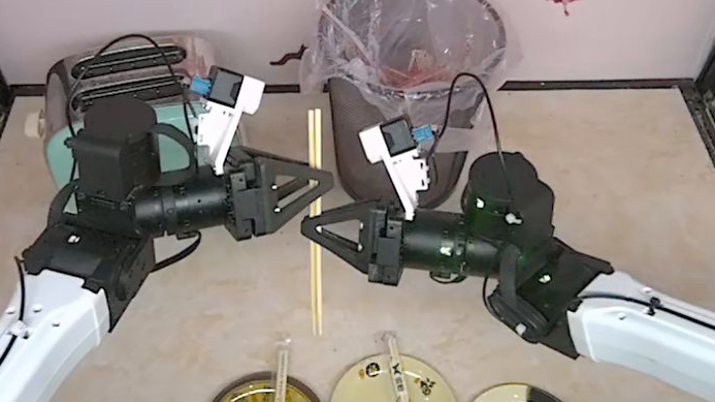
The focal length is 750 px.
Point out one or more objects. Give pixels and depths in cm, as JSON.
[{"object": "wrapped chopsticks on green plate", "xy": [284, 352], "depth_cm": 91.7}]
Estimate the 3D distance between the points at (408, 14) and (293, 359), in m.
0.48
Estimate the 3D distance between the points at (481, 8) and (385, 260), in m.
0.44
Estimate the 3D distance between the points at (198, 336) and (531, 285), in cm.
48.7
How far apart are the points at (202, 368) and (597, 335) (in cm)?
51.8
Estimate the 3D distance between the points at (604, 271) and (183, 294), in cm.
57.5
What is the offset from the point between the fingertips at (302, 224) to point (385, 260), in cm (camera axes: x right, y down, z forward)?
7.5, 2.7, -6.1
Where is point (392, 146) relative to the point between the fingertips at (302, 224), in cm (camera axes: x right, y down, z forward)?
8.3, -7.5, -4.7
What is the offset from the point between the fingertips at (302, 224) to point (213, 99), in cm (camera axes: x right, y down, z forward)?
-7.6, -11.5, -7.2
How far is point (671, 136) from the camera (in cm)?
119.2
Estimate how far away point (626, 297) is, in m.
0.58
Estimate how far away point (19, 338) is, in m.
0.50
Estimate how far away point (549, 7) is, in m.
1.19
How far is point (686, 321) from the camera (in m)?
0.54
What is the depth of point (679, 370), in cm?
53.8
